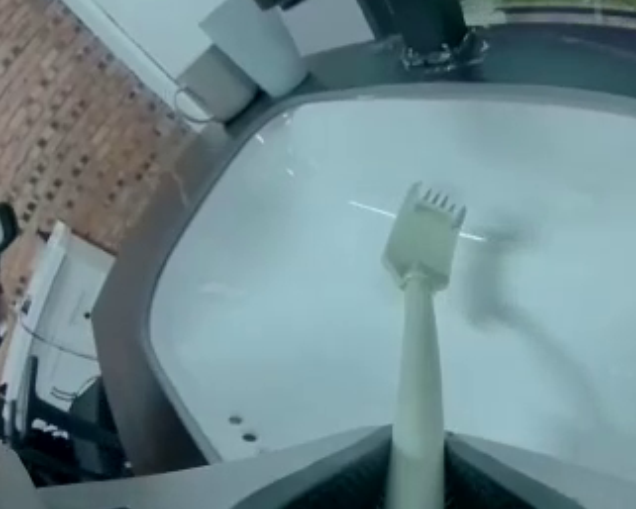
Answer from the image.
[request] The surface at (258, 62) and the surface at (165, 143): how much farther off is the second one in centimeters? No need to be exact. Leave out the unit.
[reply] 182
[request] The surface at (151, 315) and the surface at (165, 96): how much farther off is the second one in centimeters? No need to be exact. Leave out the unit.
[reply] 157
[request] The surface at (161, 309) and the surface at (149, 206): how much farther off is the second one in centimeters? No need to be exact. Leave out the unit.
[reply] 15
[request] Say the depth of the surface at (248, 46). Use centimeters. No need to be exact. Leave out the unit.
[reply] 32
